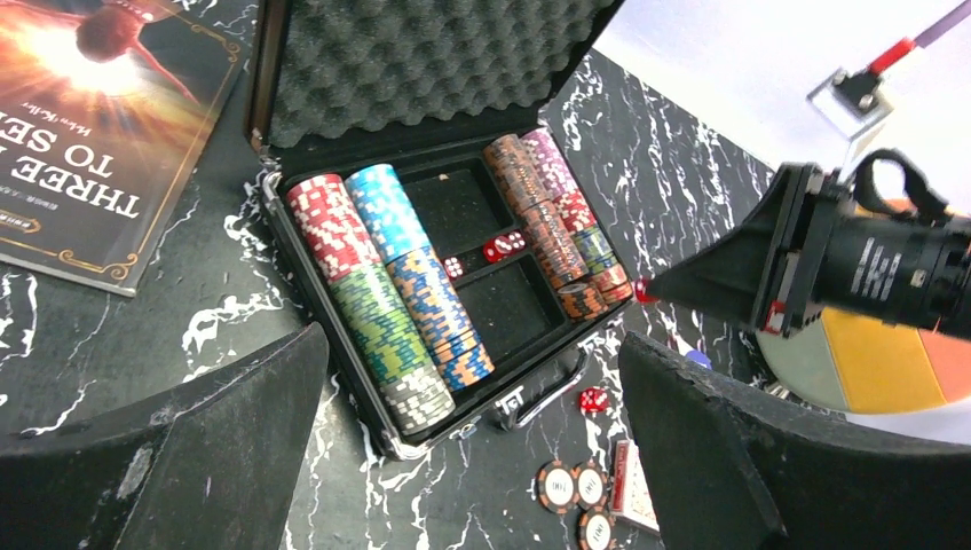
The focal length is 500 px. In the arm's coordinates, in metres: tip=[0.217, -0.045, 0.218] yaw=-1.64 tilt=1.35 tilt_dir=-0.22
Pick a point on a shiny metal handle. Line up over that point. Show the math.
Shiny metal handle: pixel (514, 421)
Where the gripper would land: (288, 421)
Gap right in the image ~ 0.166 m
Gap up in the image ~ 0.012 m
Image right, in the arm's axes = (cos(yaw), sin(yaw)) = (cos(-1.64), sin(-1.64)) = (-0.069, -0.998)
Image up, in the arm's axes = (-sin(yaw), cos(yaw)) = (0.998, -0.069)
Move = gap right * image right + gap up * image up = 0.166 * (-0.069, -0.998) + 0.012 * (0.998, -0.069) = (0.001, -0.166) m
Target = tip + move = (0.217, -0.045) + (0.001, -0.166) = (0.218, -0.211) m
Distance to move = sqrt(0.001**2 + (-0.166)**2) = 0.166 m
Lined up already (within 0.02 m)? 0.166 >= 0.02, so no
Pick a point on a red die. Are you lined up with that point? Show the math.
Red die: pixel (594, 401)
Where the gripper would land: (288, 421)
Gap right in the image ~ 0.257 m
Gap up in the image ~ 0.037 m
Image right, in the arm's axes = (cos(yaw), sin(yaw)) = (cos(-1.64), sin(-1.64)) = (-0.069, -0.998)
Image up, in the arm's axes = (-sin(yaw), cos(yaw)) = (0.998, -0.069)
Move = gap right * image right + gap up * image up = 0.257 * (-0.069, -0.998) + 0.037 * (0.998, -0.069) = (0.019, -0.259) m
Target = tip + move = (0.217, -0.045) + (0.019, -0.259) = (0.236, -0.304) m
Distance to move = sqrt(0.019**2 + (-0.259)**2) = 0.260 m
Lined up (within 0.02 m)? 0.260 >= 0.02, so no
